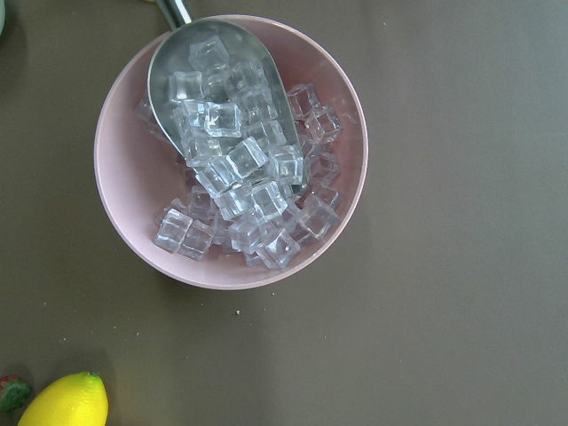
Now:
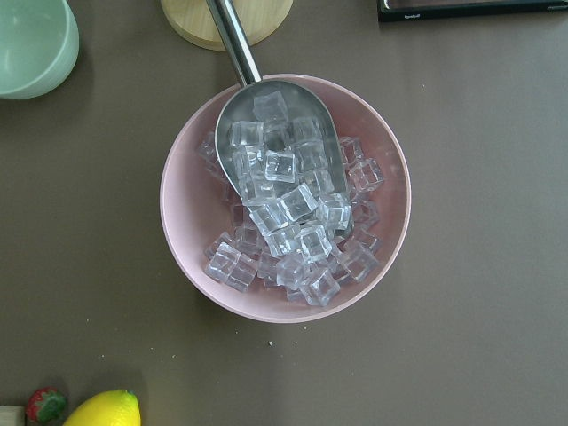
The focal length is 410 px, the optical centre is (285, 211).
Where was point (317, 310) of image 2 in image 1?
[275, 273]
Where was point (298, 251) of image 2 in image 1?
[251, 212]
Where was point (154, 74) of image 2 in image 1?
[91, 33]
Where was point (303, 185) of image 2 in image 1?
[251, 139]
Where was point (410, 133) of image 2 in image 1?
[372, 78]
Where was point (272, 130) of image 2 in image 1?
[214, 81]
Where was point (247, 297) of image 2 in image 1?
[203, 266]
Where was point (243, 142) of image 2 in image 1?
[181, 96]
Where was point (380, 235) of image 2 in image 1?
[341, 189]
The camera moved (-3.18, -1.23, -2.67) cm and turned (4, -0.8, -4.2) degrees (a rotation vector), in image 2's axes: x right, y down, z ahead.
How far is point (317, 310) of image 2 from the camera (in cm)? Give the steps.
In image 1: (275, 273)
Lens distortion: small
With the camera's turn undone = (275, 273) rotated by (-4, 0.8, 4.2) degrees = (275, 302)
Disparity in x = 275 - 317 = -42 px
Pixels from centre = 275 - 285 = -10 px
Depth = (focal length * move right - pixels from centre * move ahead) / disparity = (410 * (-3.18) - (-10) * (-2.67)) / (-42) = (-1303.8 - 26.7) / (-42) = -1330.5 / (-42) = 31.7 cm
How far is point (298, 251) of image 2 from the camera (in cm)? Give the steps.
In image 1: (251, 212)
Lens distortion: small
With the camera's turn undone = (251, 212) rotated by (-4, 0.8, 4.2) degrees = (256, 238)
Disparity in x = 256 - 298 = -42 px
Pixels from centre = 256 - 285 = -29 px
Depth = (focal length * move right - pixels from centre * move ahead) / disparity = (410 * (-3.18) - (-29) * (-2.67)) / (-42) = (-1303.8 - 77.43) / (-42) = -1381.23 / (-42) = 32.9 cm
